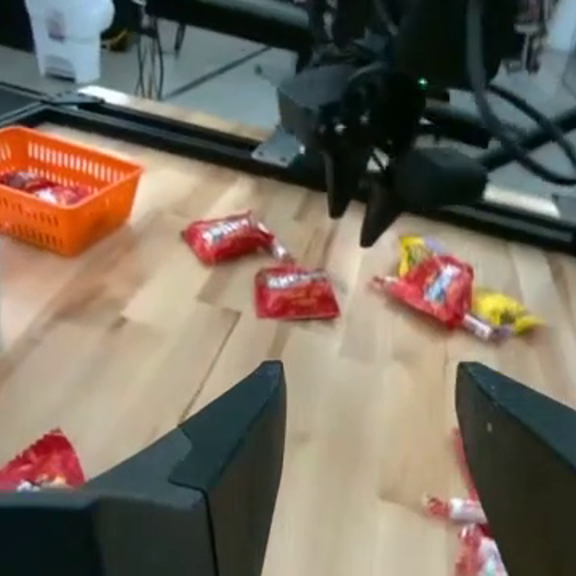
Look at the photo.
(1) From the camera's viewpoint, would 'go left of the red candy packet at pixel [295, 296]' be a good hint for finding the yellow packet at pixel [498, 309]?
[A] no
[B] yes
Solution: A
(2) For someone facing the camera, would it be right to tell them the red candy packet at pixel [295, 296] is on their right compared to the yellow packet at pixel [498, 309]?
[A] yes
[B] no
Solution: A
